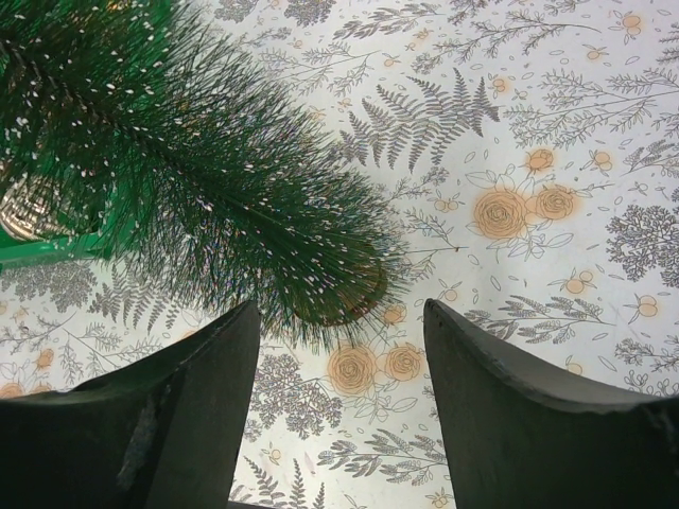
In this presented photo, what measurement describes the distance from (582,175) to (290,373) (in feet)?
0.931

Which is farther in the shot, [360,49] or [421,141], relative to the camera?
[360,49]

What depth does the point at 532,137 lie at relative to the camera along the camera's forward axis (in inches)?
13.55

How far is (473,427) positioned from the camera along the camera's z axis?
9.3cm

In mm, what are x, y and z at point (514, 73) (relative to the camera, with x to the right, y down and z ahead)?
(151, -164, 364)

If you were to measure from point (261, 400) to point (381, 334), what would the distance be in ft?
0.376

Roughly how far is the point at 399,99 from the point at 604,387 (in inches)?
14.19

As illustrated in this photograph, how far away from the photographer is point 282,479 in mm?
323

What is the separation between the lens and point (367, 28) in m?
0.423

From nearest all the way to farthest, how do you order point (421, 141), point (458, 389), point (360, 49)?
point (458, 389), point (421, 141), point (360, 49)

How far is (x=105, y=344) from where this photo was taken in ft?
1.321

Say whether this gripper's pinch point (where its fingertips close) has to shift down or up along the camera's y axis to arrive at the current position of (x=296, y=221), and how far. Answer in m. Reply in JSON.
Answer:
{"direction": "up", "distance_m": 0.038}

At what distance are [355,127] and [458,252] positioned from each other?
0.511 feet

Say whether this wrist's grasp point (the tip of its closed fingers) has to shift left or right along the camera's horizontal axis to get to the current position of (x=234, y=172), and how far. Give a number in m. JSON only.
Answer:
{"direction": "left", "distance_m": 0.046}

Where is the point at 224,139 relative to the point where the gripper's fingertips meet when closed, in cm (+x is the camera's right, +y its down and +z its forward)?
(-4.9, -7.0, 2.7)

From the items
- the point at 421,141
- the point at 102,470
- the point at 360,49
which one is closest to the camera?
the point at 102,470

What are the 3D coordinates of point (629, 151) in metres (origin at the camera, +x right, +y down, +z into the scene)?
(0.223, -0.084, 0.320)

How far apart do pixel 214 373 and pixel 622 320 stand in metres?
0.297

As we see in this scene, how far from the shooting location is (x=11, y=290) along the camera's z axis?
457 millimetres

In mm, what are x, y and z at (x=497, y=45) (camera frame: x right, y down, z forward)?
(140, -196, 377)

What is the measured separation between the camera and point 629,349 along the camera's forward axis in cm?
28.4

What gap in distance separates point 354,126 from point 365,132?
13mm

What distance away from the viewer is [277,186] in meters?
0.194

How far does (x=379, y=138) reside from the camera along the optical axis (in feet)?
1.258

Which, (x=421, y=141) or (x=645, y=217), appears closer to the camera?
(x=645, y=217)

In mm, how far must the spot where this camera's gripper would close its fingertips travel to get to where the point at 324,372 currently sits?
202
